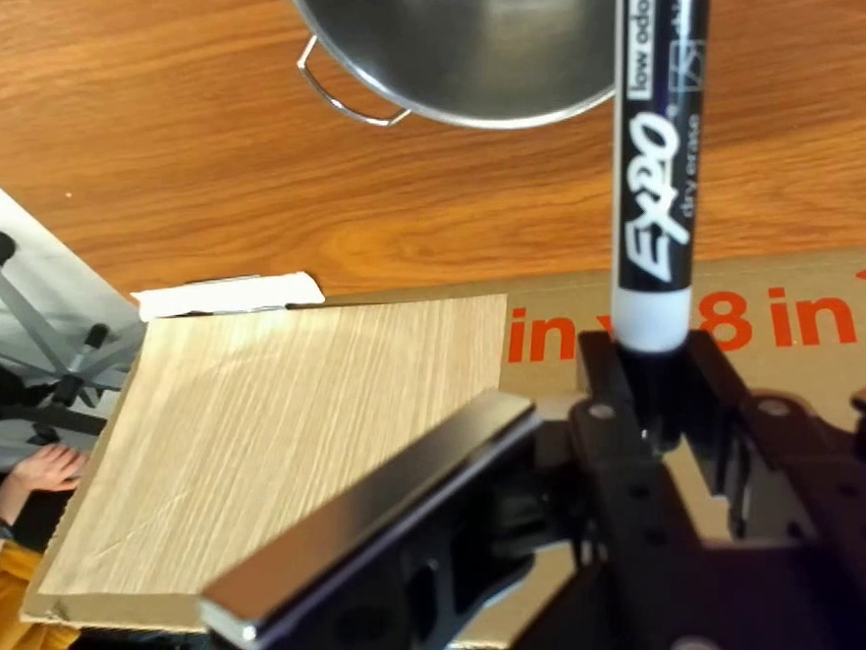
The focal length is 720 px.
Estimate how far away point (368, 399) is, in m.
0.364
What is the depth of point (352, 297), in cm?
40.0
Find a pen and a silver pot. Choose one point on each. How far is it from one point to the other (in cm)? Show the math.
Pen: at (675, 29), depth ≈ 12.5 cm
Silver pot: at (465, 25), depth ≈ 23.1 cm
Difference across the image ≈ 6.1 cm
Depth difference = 23.1 - 12.5 = 10.6 cm
Straight-line distance = √(difference across the image² + depth difference²) = √(6.1² + 10.6²) = 12.2 cm
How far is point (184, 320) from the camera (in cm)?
42.7
